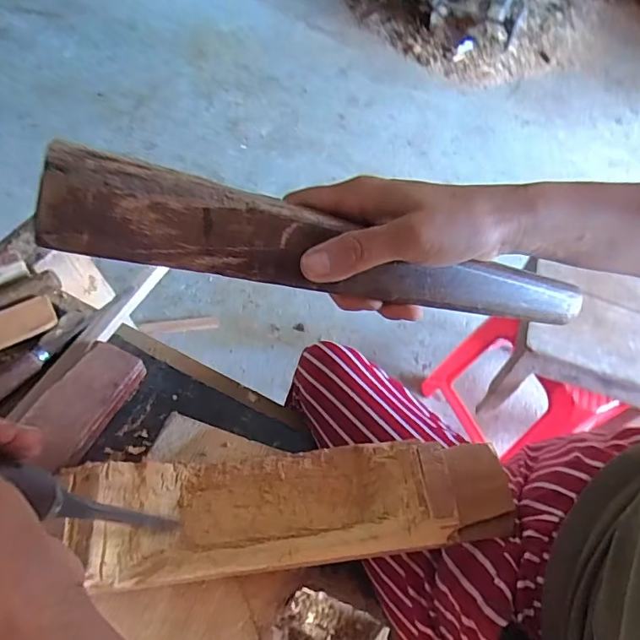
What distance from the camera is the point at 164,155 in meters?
1.693

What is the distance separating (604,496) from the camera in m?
0.333

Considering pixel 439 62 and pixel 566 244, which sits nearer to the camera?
pixel 566 244

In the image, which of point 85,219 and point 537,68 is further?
point 537,68

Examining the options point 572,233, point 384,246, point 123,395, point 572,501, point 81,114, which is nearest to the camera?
point 384,246

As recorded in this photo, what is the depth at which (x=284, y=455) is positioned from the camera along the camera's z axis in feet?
1.369

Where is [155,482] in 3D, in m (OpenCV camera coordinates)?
(-0.131, 0.130, 0.390)

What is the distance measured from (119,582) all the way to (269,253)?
0.876 feet

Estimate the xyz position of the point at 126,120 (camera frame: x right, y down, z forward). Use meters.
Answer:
(-0.736, -0.758, 1.854)

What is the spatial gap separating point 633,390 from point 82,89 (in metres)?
2.028

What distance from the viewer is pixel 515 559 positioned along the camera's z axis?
340 mm

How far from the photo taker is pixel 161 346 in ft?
2.261

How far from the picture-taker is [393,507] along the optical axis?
371 millimetres

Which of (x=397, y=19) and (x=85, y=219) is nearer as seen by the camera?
(x=85, y=219)

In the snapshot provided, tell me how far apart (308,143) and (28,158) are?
3.158 feet

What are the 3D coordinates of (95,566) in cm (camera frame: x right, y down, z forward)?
(-15.7, 17.3, 34.3)

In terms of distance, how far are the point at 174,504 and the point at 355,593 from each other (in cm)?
23.3

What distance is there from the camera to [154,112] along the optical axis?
6.022 ft

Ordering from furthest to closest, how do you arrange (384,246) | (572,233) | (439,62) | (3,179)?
(439,62) > (3,179) > (572,233) > (384,246)

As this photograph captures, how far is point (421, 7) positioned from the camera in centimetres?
211.8

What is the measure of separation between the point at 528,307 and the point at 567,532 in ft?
0.511

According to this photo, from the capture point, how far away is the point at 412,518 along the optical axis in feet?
1.180

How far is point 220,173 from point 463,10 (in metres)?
1.425
